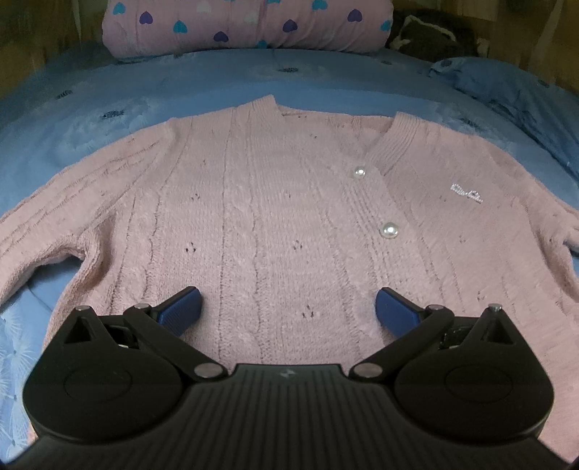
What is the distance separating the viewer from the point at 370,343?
133 millimetres

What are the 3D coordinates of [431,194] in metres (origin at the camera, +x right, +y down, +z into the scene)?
(0.128, -0.030, 0.220)

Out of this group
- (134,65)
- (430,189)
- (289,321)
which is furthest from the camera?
(134,65)

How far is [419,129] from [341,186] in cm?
16.0

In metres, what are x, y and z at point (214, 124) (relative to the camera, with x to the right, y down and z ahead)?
(-0.083, -0.114, 0.275)

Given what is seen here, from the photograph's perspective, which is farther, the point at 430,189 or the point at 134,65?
the point at 134,65

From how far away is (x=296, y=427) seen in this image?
0.042 meters

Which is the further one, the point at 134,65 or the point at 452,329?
the point at 134,65

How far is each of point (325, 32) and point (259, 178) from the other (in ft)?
2.070

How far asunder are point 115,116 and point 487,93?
0.811 meters

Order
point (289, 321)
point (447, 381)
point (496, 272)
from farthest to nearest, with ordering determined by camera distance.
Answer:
1. point (496, 272)
2. point (289, 321)
3. point (447, 381)

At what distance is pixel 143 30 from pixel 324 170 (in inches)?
27.86

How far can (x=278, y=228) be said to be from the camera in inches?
7.29

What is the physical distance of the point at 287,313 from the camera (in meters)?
0.145

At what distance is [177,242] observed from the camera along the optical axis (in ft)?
0.561

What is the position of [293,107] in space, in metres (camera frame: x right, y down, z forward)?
(0.004, -0.153, 0.321)

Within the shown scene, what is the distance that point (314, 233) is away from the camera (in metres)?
0.183

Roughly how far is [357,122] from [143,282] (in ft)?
0.908

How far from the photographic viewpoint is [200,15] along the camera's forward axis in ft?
1.685

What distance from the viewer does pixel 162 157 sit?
23.1 centimetres

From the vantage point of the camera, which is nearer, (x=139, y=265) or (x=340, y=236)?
(x=139, y=265)

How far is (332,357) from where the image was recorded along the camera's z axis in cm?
12.8

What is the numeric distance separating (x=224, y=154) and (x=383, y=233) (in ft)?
0.516
